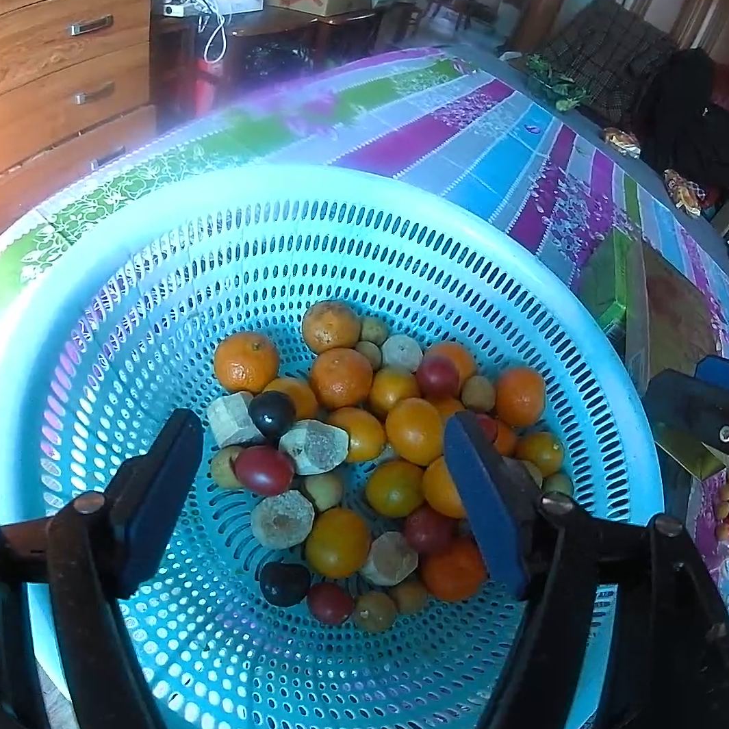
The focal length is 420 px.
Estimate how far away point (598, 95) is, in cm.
133.7
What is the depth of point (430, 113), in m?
0.607
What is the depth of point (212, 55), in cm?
98.8
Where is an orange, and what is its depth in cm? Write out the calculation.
Position in the image: (245, 361)
Edges: (213, 362), (278, 362)
Apparent size = 278 - 213 = 65 px
Physical size ≈ 4.0 cm
Depth = focal length * physical size / apparent size = 420 * 4.0 / 65 = 25.8 cm
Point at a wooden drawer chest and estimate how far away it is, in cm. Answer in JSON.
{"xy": [13, 24], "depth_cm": 50.4}
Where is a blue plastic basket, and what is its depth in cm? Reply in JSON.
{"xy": [116, 339], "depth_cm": 19.5}
